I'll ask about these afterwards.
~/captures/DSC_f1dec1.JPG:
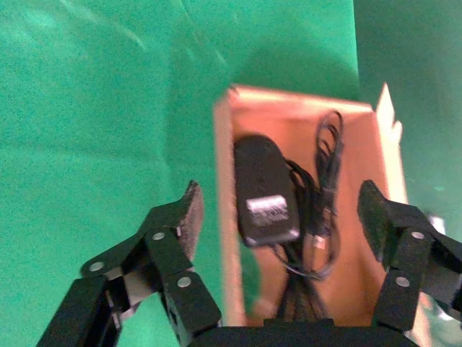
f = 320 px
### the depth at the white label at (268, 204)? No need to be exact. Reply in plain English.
The white label at (268, 204) sits about 31 cm away.

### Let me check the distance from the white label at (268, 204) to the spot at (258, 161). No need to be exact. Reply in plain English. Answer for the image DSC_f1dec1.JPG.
It's about 4 cm.

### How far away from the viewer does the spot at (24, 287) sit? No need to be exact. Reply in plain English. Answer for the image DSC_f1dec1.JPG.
The camera is 25 cm from the spot at (24, 287).

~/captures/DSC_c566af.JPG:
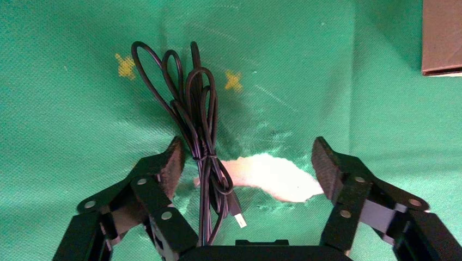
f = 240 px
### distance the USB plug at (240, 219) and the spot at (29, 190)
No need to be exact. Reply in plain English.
Somewhere around 13 cm.

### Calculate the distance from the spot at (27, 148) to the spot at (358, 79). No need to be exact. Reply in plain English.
Close to 23 cm.

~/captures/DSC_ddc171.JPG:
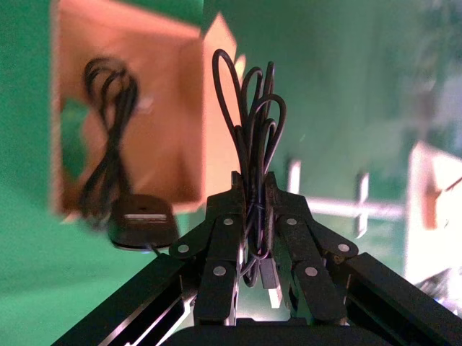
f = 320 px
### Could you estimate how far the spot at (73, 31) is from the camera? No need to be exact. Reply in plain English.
Roughly 37 cm from the viewpoint.

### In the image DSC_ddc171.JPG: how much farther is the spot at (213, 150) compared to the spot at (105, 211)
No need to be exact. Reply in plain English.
14 cm, approximately.

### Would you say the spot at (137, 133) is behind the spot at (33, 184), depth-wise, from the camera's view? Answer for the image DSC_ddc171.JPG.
yes

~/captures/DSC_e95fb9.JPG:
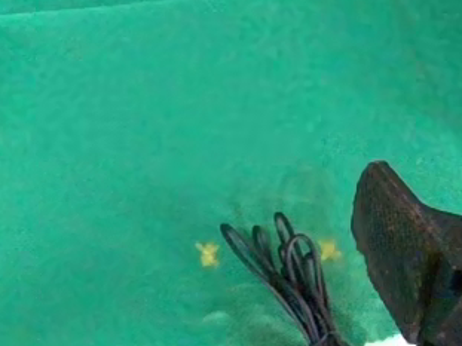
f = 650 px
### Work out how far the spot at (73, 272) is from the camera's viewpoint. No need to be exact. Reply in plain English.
It's roughly 35 cm from the lens.

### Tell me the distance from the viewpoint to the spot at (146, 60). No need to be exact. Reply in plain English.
Around 41 cm.

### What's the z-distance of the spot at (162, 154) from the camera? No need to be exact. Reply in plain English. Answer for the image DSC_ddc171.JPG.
The spot at (162, 154) sits about 44 cm away.

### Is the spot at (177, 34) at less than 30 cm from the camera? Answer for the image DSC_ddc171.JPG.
no

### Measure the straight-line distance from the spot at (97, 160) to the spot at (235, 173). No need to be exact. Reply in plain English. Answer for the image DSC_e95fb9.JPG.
Somewhere around 8 cm.

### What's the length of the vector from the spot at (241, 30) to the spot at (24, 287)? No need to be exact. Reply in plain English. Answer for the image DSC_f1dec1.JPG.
I get 33 cm.

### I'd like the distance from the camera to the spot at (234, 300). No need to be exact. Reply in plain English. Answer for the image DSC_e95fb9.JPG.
Roughly 36 cm.

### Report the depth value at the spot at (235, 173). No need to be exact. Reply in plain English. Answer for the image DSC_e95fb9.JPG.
39 cm from the camera.

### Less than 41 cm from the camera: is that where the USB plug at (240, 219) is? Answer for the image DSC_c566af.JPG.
yes

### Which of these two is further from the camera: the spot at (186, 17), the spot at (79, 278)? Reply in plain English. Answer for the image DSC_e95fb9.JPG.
The spot at (186, 17) is more distant.

